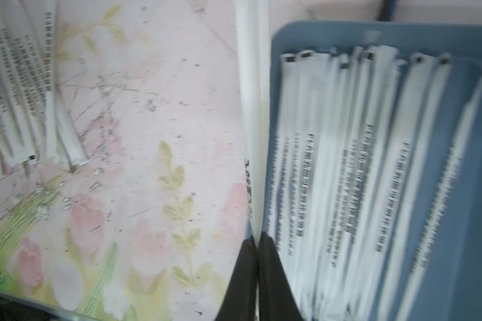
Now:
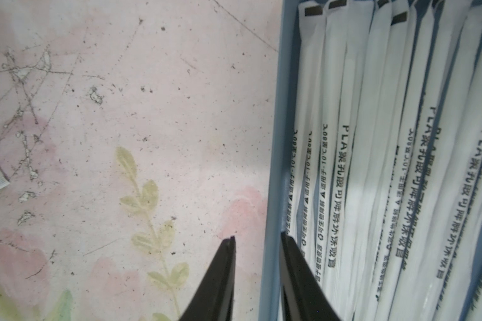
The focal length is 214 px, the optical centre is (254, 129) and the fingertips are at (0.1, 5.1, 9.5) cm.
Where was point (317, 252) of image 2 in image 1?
[290, 225]
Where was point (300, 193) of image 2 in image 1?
[279, 180]
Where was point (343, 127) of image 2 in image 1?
[309, 135]
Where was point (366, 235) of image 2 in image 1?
[324, 214]
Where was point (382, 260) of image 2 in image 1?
[336, 234]
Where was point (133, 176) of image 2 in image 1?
[169, 161]
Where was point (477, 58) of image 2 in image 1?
[398, 94]
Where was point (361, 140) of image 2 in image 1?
[321, 144]
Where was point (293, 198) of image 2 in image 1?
[274, 183]
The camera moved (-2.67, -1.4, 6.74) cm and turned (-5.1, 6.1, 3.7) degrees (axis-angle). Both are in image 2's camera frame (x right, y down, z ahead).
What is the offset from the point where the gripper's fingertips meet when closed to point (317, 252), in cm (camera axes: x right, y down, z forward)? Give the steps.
Same point in image 1: (290, 225)
Lens distortion: small
Corrected for the turn = (290, 225) rotated by (5.1, -6.1, -3.7) degrees = (271, 200)
Parallax in y = 200 - 252 = -52 px
Pixels from centre = 200 - 129 = 71 px
Depth = (focal length · move down - pixels from centre · move ahead) / parallax = (214 · (-1.4) - 71 · 6.74) / (-52) = (-299.6 - 478.54) / (-52) = -778.14 / (-52) = 15.0 cm
Right of the camera ≈ 4.4 cm
Down from the camera ≈ 8.1 cm
Offset = (right, down, depth) - fingertips = (4.4, 8.1, 15.0) - (0.1, 5.1, 9.5) = (4.3, 3.0, 5.5) cm
Between the fingers? no
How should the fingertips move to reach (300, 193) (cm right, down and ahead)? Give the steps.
Same point in image 1: (279, 180)
Lens distortion: small
Corrected for the turn = (279, 180) rotated by (5.1, -6.1, -3.7) degrees = (258, 159)
Parallax in x = 258 - 300 = -42 px
Pixels from centre = 258 - 254 = 4 px
Depth = (focal length · move right - pixels from centre · move ahead) / parallax = (214 · (-2.67) - 4 · 6.74) / (-42) = (-571.38 - 26.96) / (-42) = -598.34 / (-42) = 14.2 cm
Right of the camera ≈ 3.0 cm
Down from the camera ≈ 3.9 cm
Offset = (right, down, depth) - fingertips = (3.0, 3.9, 14.2) - (0.1, 5.1, 9.5) = (2.9, -1.2, 4.7) cm
Between the fingers? no
